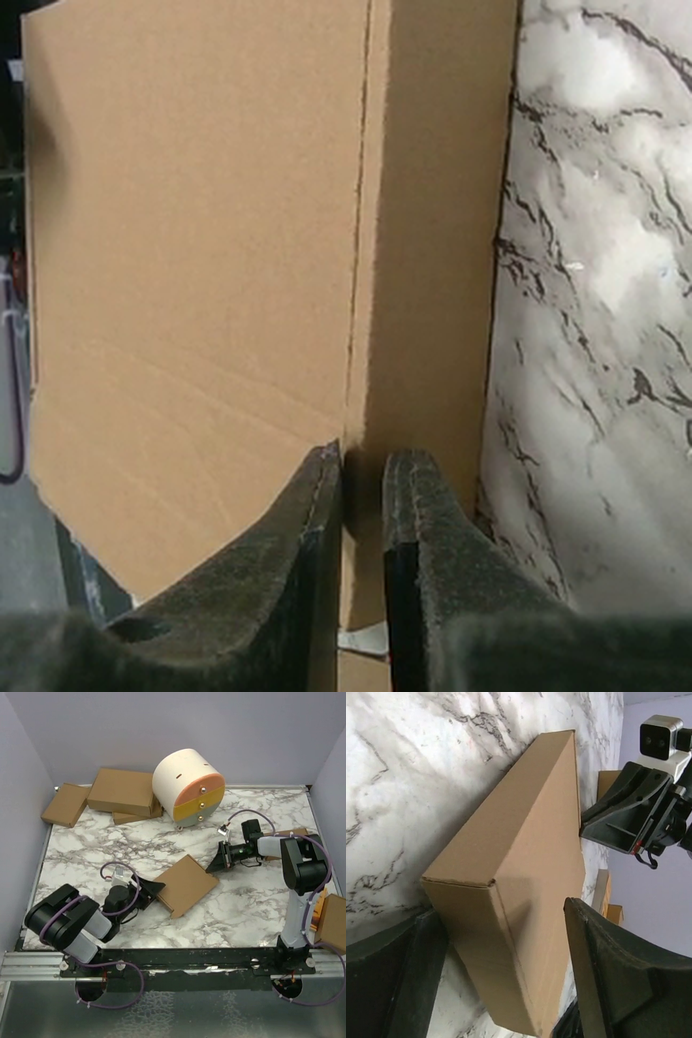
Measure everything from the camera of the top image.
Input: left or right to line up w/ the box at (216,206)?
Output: left
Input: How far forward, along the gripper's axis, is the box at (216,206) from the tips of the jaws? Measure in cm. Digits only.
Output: 6.0
